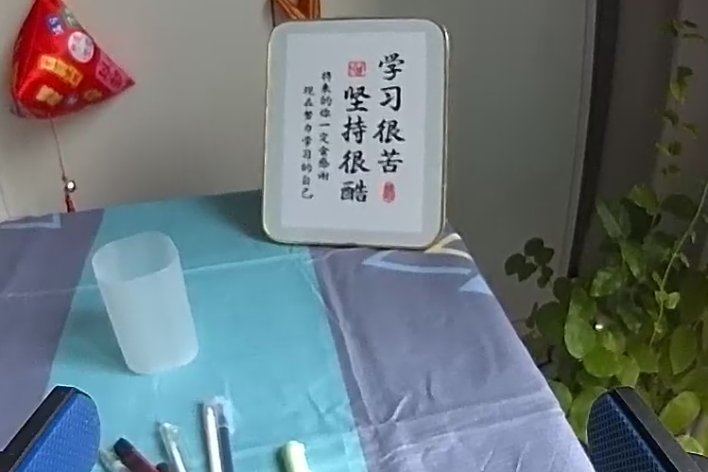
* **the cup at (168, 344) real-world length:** 11.2 cm.
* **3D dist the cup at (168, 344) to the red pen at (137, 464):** 11.5 cm.
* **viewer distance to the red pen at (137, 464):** 34.9 cm.
